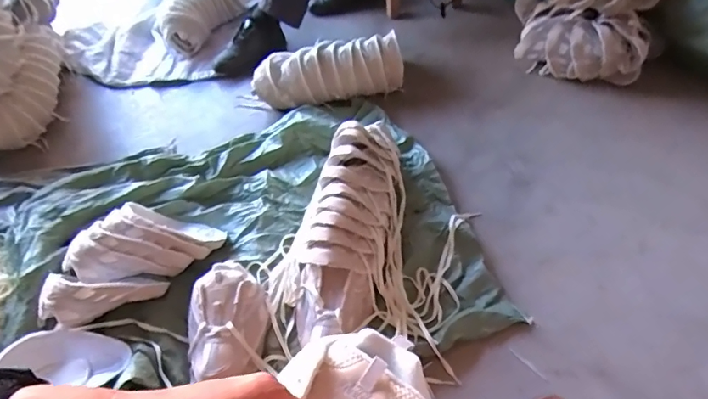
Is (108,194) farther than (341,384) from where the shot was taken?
Yes

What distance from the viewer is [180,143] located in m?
1.319

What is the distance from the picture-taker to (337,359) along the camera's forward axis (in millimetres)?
368

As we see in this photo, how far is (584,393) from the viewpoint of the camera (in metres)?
0.848

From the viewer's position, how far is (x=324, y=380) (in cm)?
35.6

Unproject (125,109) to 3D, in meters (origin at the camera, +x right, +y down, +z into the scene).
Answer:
(-0.670, -0.265, 1.388)

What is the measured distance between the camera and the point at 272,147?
118.3cm

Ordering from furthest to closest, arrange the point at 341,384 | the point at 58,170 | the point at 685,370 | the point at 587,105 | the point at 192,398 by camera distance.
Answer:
the point at 587,105, the point at 58,170, the point at 685,370, the point at 341,384, the point at 192,398

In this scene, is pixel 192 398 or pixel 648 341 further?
pixel 648 341

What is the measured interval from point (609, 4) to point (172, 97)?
1.213 metres

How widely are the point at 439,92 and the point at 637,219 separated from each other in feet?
1.970

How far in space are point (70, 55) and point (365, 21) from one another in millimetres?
925

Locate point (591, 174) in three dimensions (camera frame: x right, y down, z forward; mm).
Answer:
(591, -62, 1180)

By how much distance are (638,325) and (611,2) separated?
775 mm

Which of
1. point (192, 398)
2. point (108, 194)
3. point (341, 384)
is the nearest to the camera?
point (192, 398)

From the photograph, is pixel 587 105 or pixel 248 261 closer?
pixel 248 261

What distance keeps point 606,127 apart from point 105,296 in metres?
1.271

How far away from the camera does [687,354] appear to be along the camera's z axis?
2.812 ft

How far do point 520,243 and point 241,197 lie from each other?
649mm

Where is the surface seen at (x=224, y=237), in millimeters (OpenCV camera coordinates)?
(-287, 84, 1050)

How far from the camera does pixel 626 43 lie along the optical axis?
4.005 ft

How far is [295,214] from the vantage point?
3.559 ft

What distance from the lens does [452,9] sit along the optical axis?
1531mm
